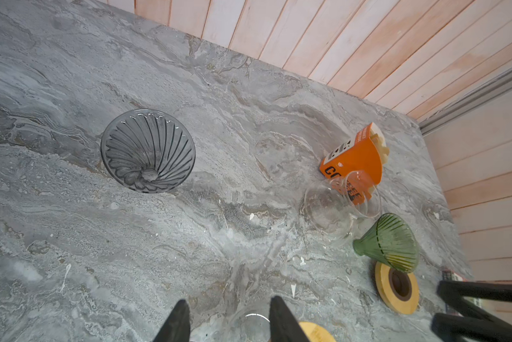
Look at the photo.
Seen from the camera, the green ribbed cone lies at a depth of sixteen inches.
The depth of the orange box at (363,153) is sixteen inches.
Seen from the wrist camera, the orange box is offset from the fingertips by ten inches to the right.
The green ribbed cone lies to the gripper's right.
